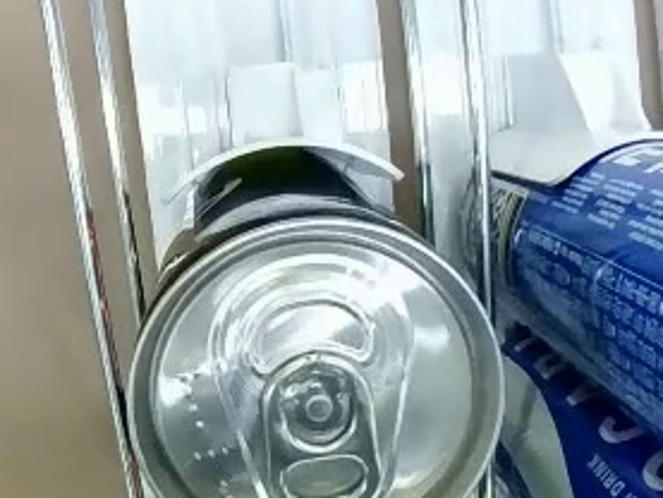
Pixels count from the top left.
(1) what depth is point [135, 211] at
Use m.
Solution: 0.234 metres
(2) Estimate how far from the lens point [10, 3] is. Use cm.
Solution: 21.9 centimetres
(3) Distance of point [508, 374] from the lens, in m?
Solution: 0.224 metres
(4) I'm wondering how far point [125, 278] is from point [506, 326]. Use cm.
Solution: 10.7 centimetres
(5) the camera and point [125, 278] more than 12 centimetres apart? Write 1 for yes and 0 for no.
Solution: 1
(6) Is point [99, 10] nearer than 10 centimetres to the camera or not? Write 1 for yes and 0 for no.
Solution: 0
